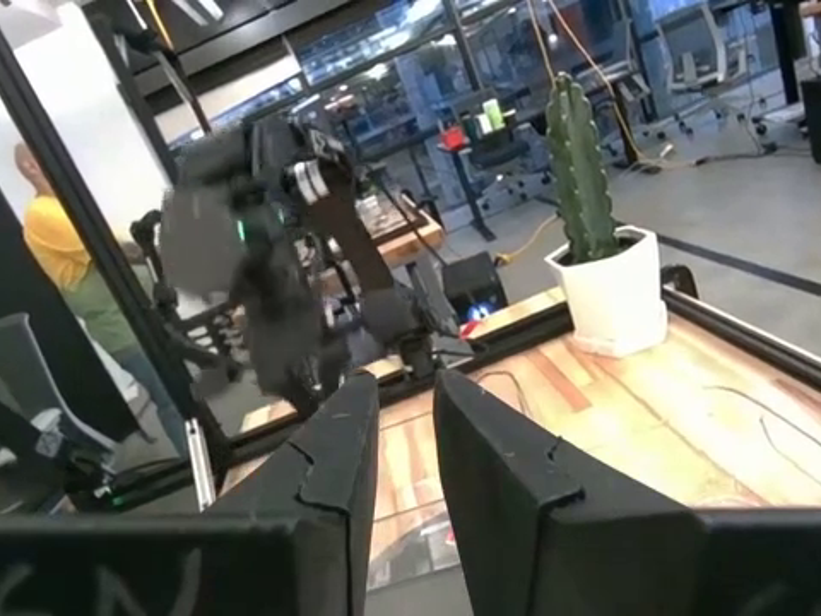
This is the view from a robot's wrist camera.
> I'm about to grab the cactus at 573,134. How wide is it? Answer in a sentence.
The span of the cactus at 573,134 from edge to edge is 0.06 meters.
